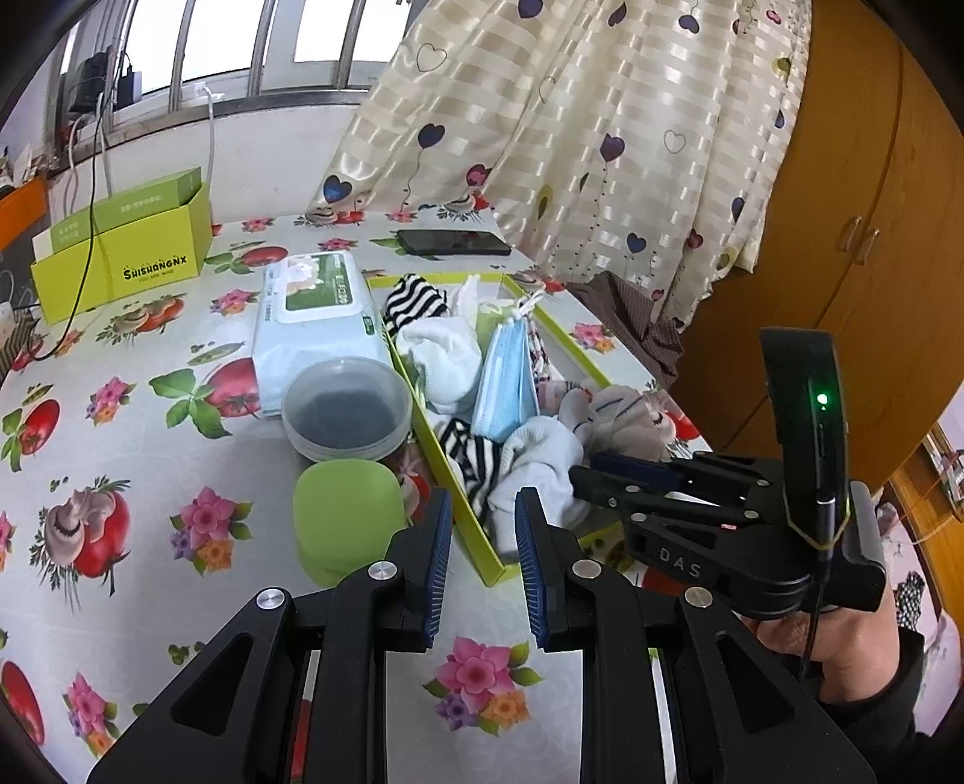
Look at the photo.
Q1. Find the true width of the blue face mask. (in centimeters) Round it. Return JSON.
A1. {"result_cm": 3}

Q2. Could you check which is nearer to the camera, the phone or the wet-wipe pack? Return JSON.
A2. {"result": "wet-wipe pack"}

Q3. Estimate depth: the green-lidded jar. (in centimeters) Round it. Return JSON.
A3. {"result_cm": 14}

